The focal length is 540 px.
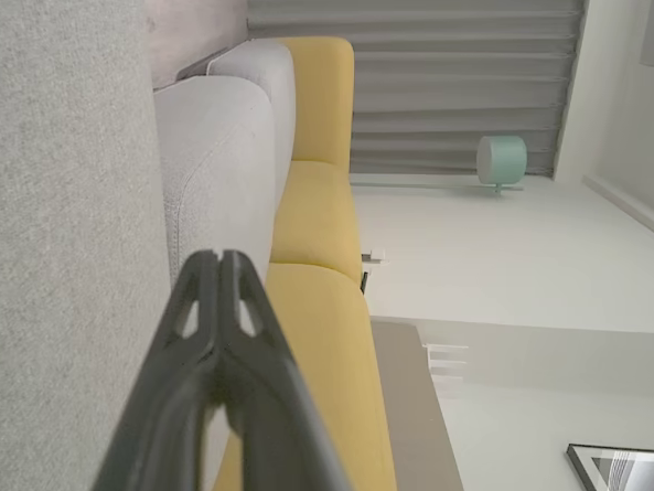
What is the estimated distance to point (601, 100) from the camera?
142.22 inches

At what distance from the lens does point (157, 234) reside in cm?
38.5

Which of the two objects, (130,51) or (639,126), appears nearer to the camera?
(130,51)

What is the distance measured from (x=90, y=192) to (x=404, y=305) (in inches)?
79.20

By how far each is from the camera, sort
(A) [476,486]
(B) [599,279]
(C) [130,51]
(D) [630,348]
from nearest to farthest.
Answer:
(C) [130,51] < (A) [476,486] < (D) [630,348] < (B) [599,279]

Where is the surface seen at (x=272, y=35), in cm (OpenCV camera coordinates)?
(-34.3, -134.9, 340.7)

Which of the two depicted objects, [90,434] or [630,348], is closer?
[90,434]

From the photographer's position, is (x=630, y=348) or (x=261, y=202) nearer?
(x=261, y=202)

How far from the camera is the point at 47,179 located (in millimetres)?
205

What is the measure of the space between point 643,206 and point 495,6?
1412mm

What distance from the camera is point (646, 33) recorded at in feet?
10.978

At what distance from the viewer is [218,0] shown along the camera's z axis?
7.843 feet

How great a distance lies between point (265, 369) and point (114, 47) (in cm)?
26.8

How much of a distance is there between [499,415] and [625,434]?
413mm

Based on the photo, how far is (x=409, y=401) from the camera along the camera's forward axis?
1697mm

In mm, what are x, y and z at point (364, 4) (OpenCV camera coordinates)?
(226, -1488, 3369)

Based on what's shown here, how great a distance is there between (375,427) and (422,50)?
2.856 metres

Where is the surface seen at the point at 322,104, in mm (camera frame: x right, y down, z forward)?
(-27, -722, 2771)

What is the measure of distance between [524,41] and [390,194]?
48.64 inches

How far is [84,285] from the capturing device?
0.244 meters

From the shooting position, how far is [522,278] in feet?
8.137

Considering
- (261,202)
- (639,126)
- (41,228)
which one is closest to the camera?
(41,228)

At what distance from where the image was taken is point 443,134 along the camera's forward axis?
3.722 m
